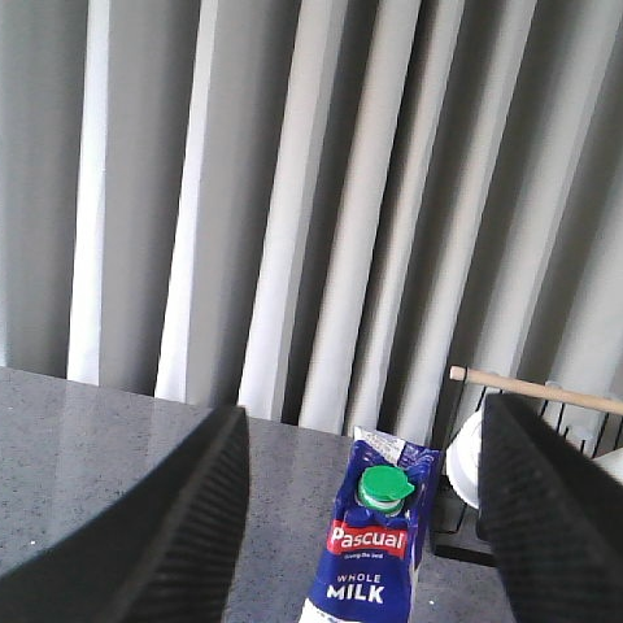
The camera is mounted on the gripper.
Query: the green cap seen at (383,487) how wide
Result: I'd put it at 3.1 cm.
